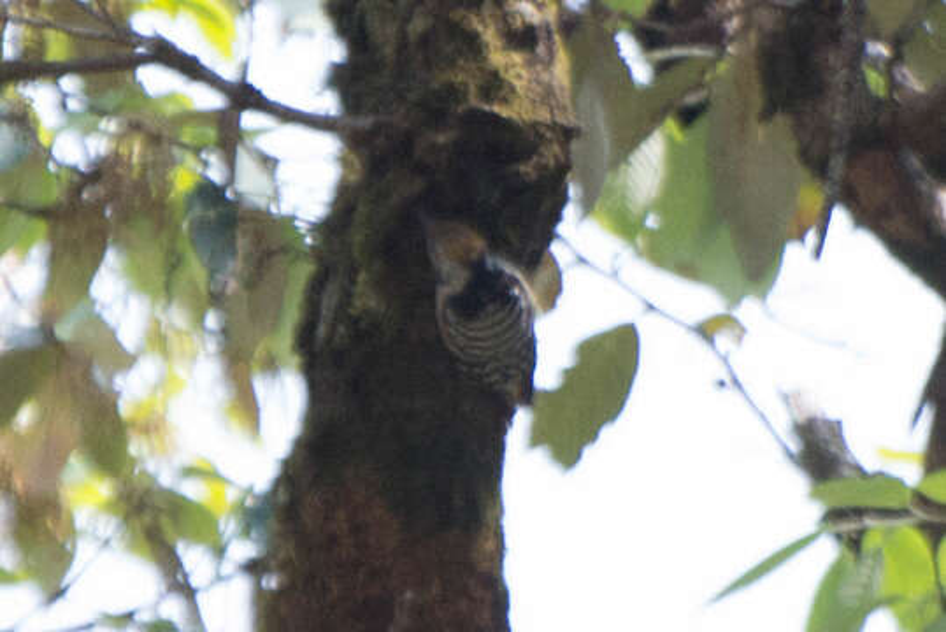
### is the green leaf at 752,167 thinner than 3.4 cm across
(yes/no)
no

